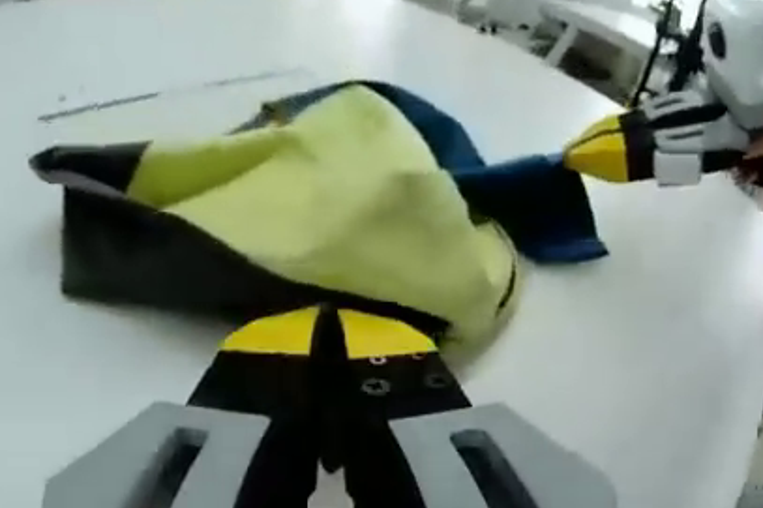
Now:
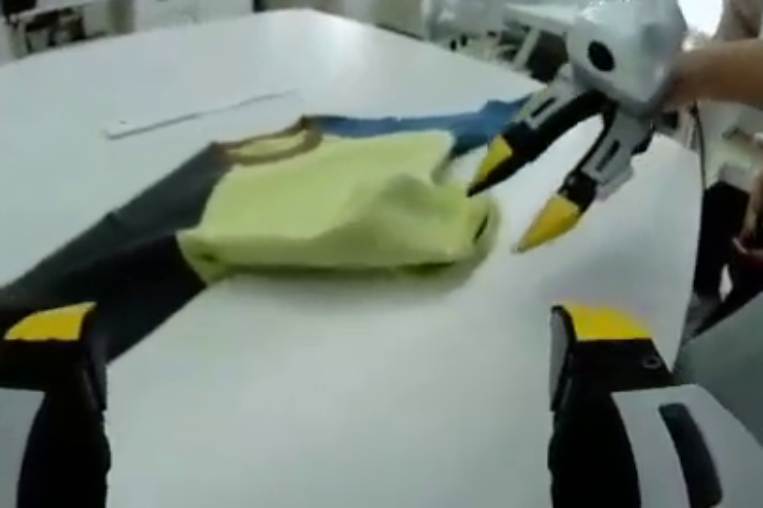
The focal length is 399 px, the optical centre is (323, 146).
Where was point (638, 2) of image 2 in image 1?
moved
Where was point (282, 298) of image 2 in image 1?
hidden
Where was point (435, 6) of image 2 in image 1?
out of view
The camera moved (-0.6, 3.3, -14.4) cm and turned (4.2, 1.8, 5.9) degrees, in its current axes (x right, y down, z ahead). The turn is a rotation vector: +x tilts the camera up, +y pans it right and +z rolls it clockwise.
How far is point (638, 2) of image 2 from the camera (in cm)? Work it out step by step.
Same point in image 1: it moved, so can't triangulate
Estimated depth ≈ 17.6 cm
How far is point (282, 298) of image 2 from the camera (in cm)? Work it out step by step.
Same point in image 1: hidden, so can't triangulate
Estimated depth ≈ 25.4 cm
